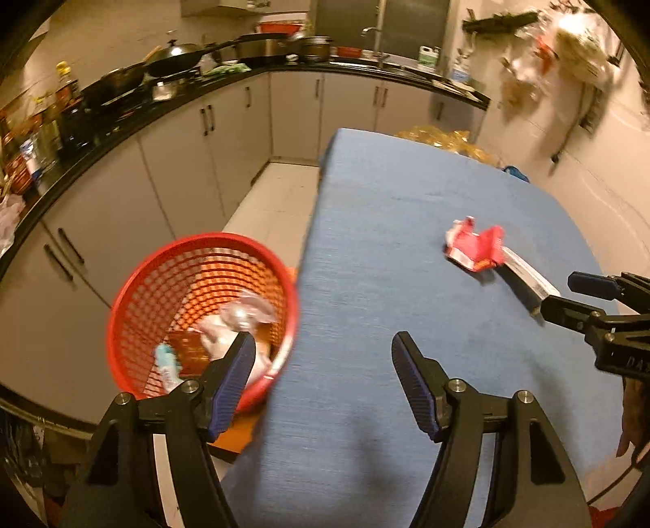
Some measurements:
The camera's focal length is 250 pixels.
<question>Depth comparison between the spot at pixel (352,400) and the spot at pixel (437,288): which is farther?</question>
<answer>spot at pixel (437,288)</answer>
<question>Tell me the distance from the viewpoint to the spot at pixel (347,283). In cm, please. Number only.</question>
<answer>23.9</answer>
<question>what is distance of the spot at pixel (289,127) to the camera
In cm, please. Number only.</question>
<answer>148.2</answer>
<question>Depth to the spot at pixel (332,100), please. In cm, please. Number only.</question>
<answer>129.0</answer>
